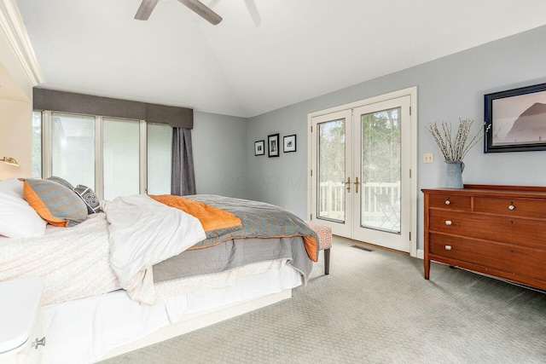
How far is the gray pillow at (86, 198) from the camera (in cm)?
237.1
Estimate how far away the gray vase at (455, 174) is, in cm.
268.9
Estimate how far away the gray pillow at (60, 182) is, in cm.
243.7
